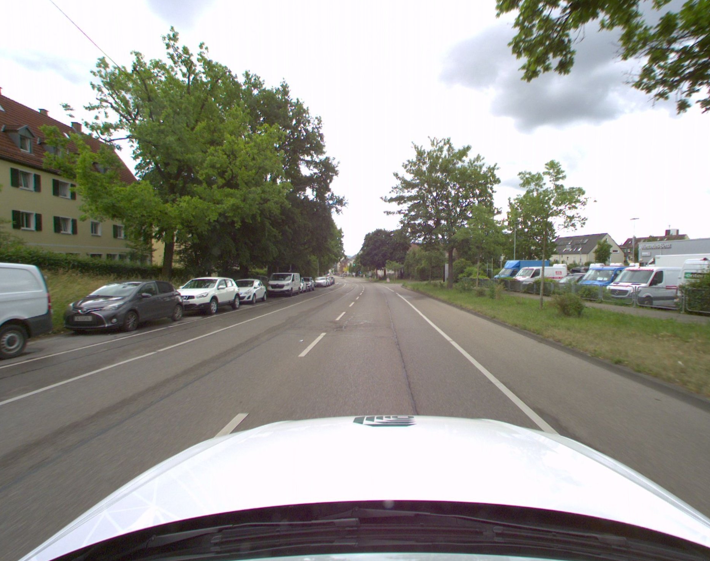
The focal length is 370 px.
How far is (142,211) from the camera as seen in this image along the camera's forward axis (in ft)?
66.7

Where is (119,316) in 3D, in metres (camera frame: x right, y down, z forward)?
(-6.63, 1.00, 11.03)

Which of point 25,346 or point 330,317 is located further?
point 330,317

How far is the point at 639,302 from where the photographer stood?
14999mm

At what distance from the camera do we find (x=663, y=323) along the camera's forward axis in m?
8.37

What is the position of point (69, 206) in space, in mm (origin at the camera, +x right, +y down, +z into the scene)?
(-23757, -6112, 32604)

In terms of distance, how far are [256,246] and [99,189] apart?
45.5 ft

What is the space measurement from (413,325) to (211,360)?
6.38 metres

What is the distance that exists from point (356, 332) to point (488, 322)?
460 cm

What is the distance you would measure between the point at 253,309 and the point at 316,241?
31.8 m

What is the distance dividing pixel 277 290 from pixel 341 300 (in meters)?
7.08

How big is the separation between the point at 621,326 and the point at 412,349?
5224 millimetres

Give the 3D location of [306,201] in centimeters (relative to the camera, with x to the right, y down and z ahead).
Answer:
(-544, -895, 4279)

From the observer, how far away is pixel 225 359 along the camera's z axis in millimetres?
7361

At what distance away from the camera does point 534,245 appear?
45.2 metres

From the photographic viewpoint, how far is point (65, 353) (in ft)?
27.4

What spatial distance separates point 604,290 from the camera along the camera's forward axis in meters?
18.1

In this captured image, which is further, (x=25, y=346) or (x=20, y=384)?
(x=25, y=346)

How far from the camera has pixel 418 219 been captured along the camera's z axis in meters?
28.2

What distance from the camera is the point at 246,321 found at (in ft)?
45.0

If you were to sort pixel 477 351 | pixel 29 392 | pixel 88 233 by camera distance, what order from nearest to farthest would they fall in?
1. pixel 29 392
2. pixel 477 351
3. pixel 88 233

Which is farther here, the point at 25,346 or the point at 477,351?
the point at 25,346

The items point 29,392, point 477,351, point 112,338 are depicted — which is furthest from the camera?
point 112,338
